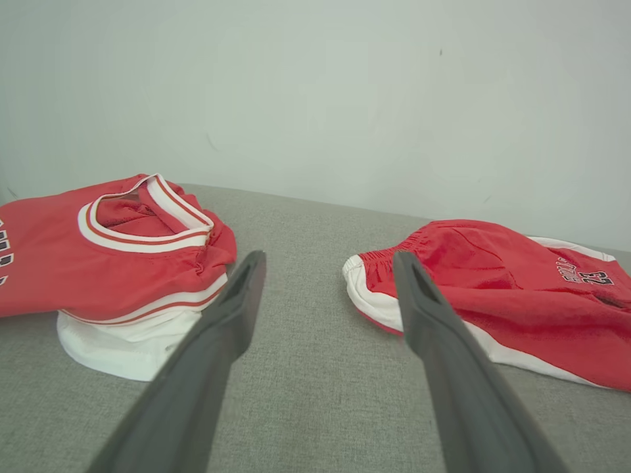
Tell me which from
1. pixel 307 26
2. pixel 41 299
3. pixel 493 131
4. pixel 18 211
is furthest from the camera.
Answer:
pixel 493 131

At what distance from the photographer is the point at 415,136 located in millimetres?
592

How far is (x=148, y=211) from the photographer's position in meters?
0.33

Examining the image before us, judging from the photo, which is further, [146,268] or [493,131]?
[493,131]

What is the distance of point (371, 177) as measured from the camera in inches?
25.01

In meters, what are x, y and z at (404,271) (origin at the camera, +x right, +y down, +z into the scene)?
(0.026, 0.010, 0.093)

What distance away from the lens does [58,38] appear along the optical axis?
21.52 inches

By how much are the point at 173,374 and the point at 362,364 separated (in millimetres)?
196

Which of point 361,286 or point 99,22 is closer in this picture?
point 361,286

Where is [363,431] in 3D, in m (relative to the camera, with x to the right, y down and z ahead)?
(0.030, 0.123, 0.203)

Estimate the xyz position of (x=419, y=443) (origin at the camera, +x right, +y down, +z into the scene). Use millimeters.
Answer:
(65, 130, 201)

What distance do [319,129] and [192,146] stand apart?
0.25m

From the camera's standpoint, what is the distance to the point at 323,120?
0.59m

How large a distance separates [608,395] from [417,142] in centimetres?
47.0

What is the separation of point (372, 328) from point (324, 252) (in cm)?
10.9

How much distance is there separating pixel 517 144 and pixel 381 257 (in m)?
0.48

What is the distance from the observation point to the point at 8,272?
0.24 meters

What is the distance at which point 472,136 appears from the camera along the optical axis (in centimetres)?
58.6

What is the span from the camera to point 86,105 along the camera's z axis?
1.974 feet

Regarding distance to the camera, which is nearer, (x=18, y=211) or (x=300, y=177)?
(x=18, y=211)

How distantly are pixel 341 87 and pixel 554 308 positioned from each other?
0.47 meters

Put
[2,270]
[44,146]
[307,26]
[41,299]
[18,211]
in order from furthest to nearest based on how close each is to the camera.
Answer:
[44,146] → [307,26] → [18,211] → [2,270] → [41,299]

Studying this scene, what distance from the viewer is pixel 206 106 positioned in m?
0.59
